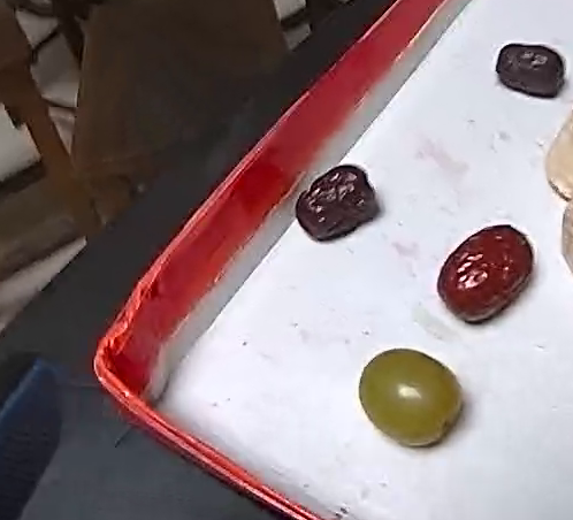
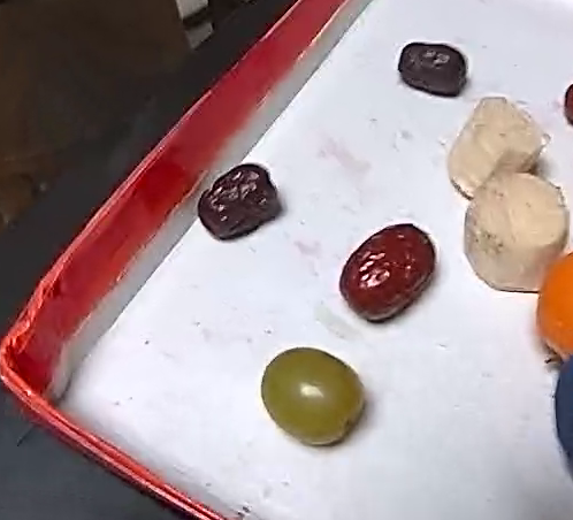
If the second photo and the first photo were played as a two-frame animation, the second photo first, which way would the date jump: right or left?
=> right
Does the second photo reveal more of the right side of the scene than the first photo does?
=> yes
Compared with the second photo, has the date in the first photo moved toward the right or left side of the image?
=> right
